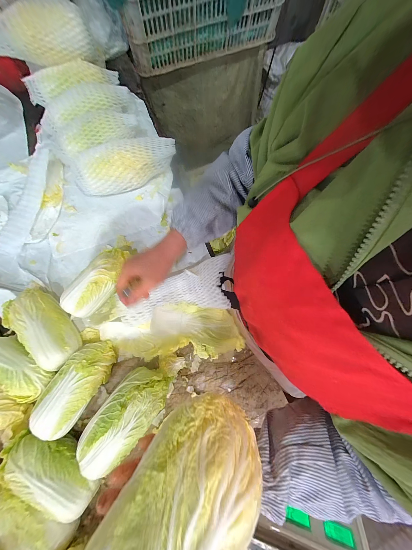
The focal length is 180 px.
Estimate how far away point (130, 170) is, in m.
0.47
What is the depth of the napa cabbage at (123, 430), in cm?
39.0
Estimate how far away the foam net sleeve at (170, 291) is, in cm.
40.7
